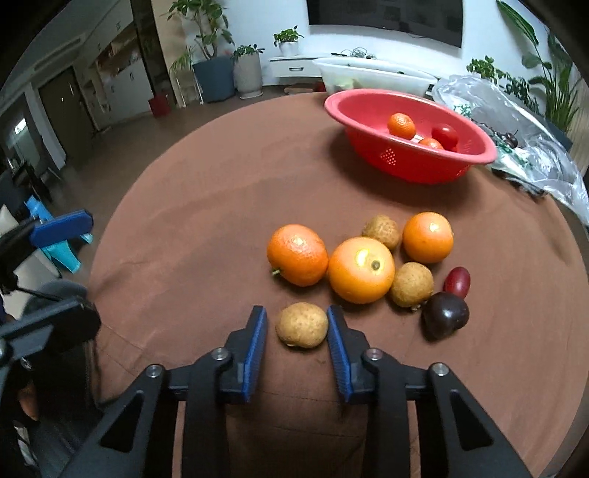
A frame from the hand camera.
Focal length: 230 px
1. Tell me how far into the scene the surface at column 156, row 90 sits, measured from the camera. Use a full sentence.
The estimated depth of the surface at column 156, row 90 from the camera is 201.3 centimetres.
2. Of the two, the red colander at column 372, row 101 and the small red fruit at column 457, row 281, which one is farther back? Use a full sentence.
Looking at the red colander at column 372, row 101 and the small red fruit at column 457, row 281, the one further back is the red colander.
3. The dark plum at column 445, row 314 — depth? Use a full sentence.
The dark plum at column 445, row 314 has a depth from the camera of 10.0 centimetres.
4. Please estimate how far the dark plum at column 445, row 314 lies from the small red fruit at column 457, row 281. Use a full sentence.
The vector from the dark plum at column 445, row 314 to the small red fruit at column 457, row 281 has a length of 3.1 centimetres.
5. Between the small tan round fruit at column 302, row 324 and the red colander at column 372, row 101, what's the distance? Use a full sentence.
A string stretched from the small tan round fruit at column 302, row 324 to the red colander at column 372, row 101 would measure 28.9 centimetres.
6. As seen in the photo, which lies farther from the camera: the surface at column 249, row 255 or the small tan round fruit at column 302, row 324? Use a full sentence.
For the surface at column 249, row 255 versus the small tan round fruit at column 302, row 324, the deeper object is the surface at column 249, row 255.
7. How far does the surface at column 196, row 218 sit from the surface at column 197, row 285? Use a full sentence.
The estimated distance from the surface at column 196, row 218 to the surface at column 197, row 285 is 7.0 centimetres.
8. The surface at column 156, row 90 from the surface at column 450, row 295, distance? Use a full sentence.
In the real scene, the surface at column 156, row 90 and the surface at column 450, row 295 are separated by 358.5 centimetres, point to point.
